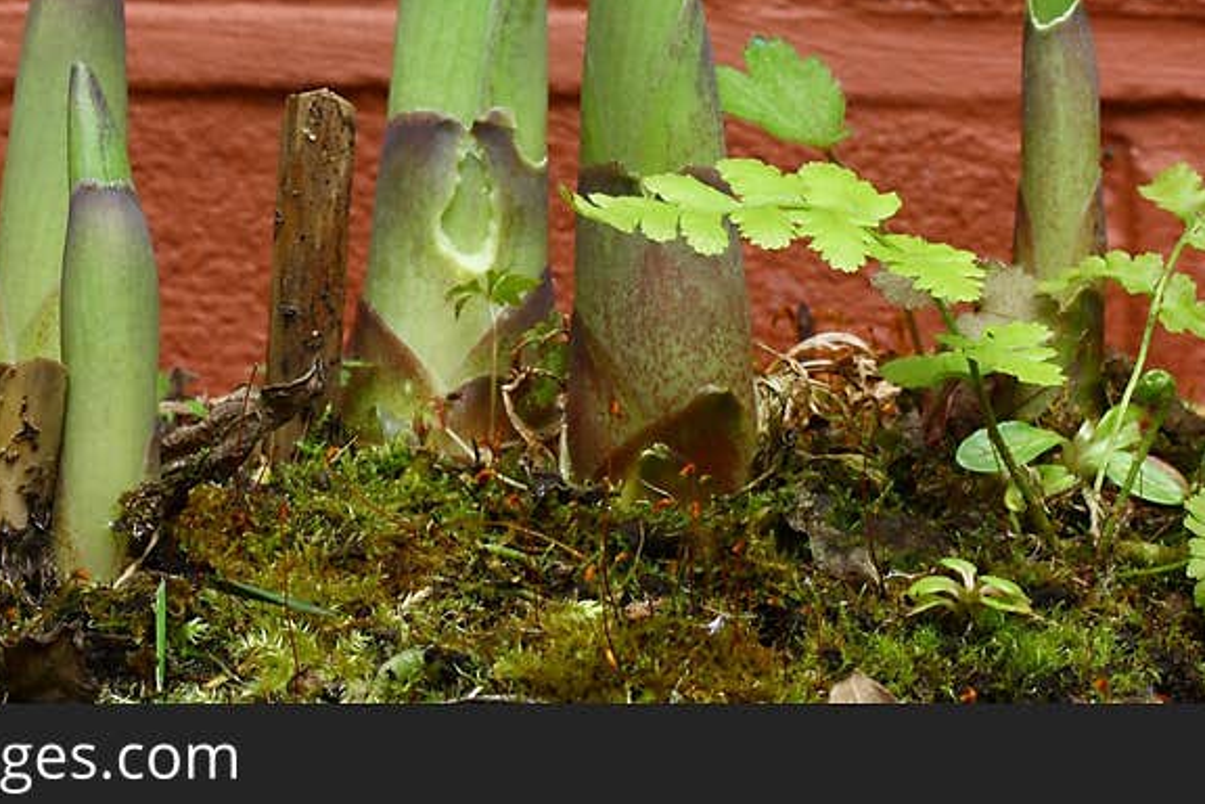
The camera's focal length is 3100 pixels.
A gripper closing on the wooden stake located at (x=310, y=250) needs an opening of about 1.1 centimeters.
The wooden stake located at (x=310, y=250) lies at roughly 47.9 centimeters from the camera.
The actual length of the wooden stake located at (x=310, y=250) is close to 5.7 centimeters.
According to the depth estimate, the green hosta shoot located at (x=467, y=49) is 48.4 centimeters from the camera.
